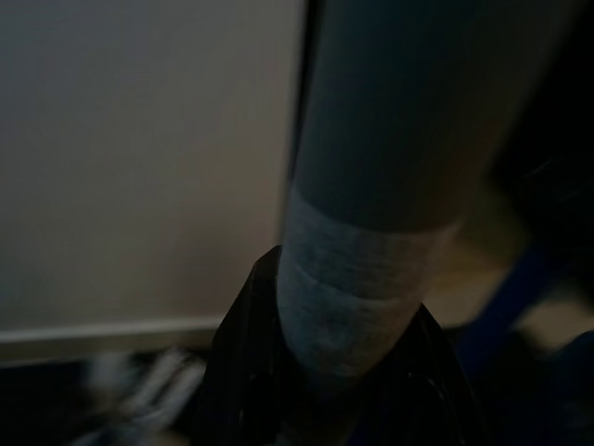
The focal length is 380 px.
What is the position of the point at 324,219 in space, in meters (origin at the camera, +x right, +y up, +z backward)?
(0.004, 0.000, -0.053)

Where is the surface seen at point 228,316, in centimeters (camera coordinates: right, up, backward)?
(-1.4, -1.9, -7.6)

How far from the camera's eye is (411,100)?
0.140ft

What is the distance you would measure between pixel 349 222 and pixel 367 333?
0.063 ft

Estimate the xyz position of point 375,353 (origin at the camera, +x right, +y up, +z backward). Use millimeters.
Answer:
(13, -22, -63)

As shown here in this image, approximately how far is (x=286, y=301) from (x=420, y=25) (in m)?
0.043

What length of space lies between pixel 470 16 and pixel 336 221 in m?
0.028

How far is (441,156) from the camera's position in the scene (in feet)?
0.152

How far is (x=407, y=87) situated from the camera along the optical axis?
4.2cm

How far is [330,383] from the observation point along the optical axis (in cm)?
6.6

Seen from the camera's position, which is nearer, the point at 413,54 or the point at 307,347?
the point at 413,54

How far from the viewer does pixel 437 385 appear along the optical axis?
2.50 inches

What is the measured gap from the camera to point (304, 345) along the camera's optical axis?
0.203ft

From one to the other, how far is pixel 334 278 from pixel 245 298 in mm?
26

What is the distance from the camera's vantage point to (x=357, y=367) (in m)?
0.064

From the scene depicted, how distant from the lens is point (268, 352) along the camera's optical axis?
0.064 m

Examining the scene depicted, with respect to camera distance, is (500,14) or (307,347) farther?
(307,347)

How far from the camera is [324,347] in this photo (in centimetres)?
6.1

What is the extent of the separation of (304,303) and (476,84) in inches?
1.48
